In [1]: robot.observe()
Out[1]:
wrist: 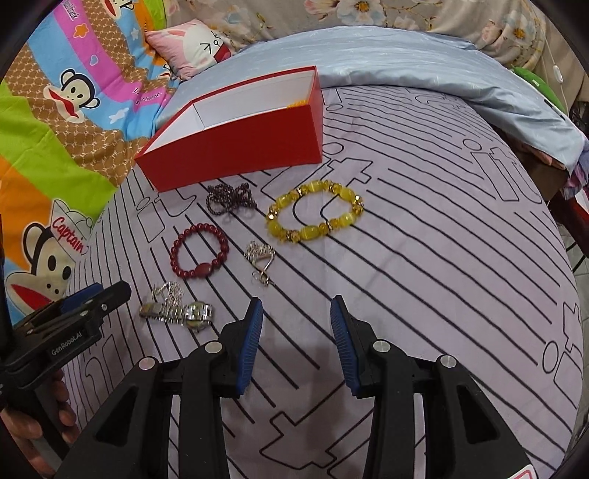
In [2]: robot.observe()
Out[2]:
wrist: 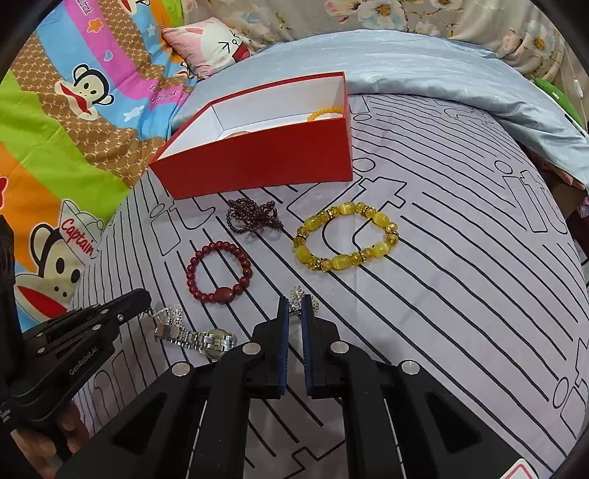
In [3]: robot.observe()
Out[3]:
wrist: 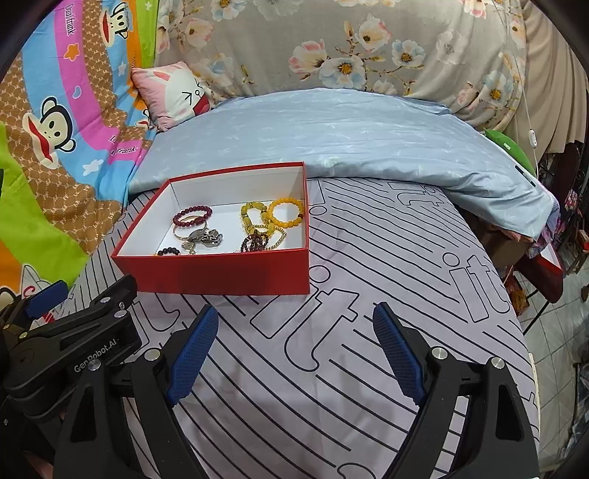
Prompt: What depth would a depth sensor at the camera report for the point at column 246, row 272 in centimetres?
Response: 20.8

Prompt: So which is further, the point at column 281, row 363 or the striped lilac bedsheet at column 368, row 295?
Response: striped lilac bedsheet at column 368, row 295

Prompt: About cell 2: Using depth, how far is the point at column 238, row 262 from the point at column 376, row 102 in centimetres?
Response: 32.1

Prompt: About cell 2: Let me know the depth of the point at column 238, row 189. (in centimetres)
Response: 24.1

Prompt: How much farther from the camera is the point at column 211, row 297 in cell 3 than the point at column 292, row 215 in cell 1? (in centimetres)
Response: 4.5

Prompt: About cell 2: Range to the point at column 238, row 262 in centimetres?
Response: 18.9

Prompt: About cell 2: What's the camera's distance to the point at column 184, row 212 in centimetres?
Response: 24.8

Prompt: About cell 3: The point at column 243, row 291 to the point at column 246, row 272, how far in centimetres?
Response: 3.5

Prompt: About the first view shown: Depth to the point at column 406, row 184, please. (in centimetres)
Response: 18.2

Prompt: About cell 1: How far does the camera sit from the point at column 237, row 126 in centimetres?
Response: 18.8

